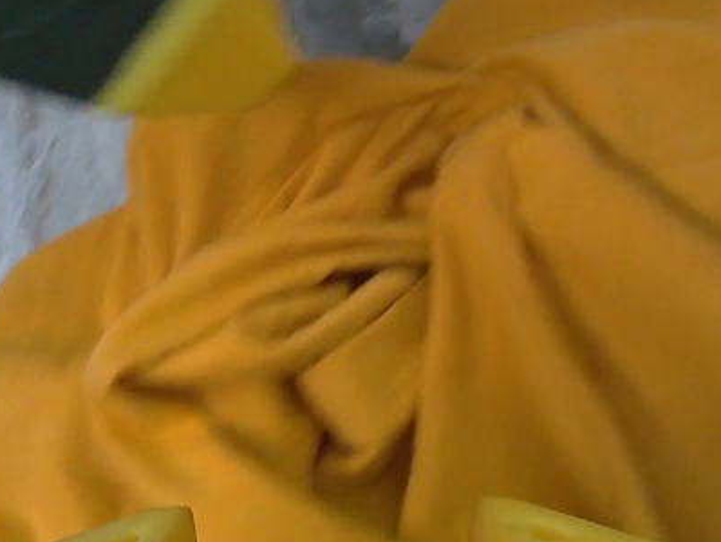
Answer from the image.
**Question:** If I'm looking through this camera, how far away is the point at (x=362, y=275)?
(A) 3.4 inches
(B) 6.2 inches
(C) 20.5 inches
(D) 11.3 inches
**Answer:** B

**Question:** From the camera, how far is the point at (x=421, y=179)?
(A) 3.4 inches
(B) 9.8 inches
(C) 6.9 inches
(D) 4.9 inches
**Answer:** C

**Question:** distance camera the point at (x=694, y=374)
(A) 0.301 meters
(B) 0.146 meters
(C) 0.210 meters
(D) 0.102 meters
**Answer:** B

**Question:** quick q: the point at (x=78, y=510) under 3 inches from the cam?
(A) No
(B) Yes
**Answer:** A

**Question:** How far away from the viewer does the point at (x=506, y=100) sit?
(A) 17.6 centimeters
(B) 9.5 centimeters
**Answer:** A

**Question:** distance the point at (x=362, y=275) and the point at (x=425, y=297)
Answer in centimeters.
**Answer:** 1.5 centimeters

